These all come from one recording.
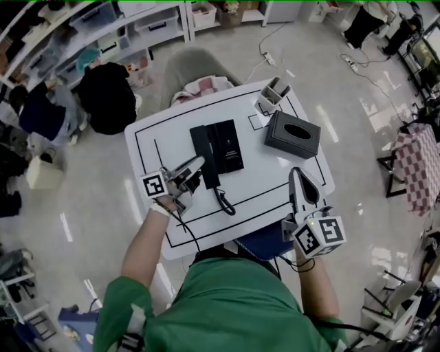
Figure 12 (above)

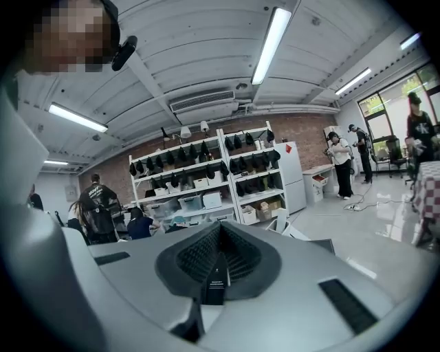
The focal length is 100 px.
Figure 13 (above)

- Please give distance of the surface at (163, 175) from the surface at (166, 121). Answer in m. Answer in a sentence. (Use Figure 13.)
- From the surface at (163, 175) to the surface at (166, 121) it is 1.67 m.
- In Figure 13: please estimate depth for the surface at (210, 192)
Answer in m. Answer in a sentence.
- The surface at (210, 192) has a depth from the camera of 2.12 m.
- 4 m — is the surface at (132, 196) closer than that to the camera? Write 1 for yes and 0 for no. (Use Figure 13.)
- 1
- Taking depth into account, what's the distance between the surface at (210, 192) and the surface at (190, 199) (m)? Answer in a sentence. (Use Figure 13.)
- A straight line from the surface at (210, 192) to the surface at (190, 199) would be 0.42 m long.
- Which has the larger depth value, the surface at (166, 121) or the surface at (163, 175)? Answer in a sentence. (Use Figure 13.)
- Of the surface at (166, 121) and the surface at (163, 175), the camera is farther from the surface at (166, 121).
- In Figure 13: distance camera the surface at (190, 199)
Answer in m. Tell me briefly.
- The surface at (190, 199) is at a depth of 1.96 m.
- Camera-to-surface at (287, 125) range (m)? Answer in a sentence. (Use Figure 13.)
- The estimated depth of the surface at (287, 125) from the camera is 2.72 m.
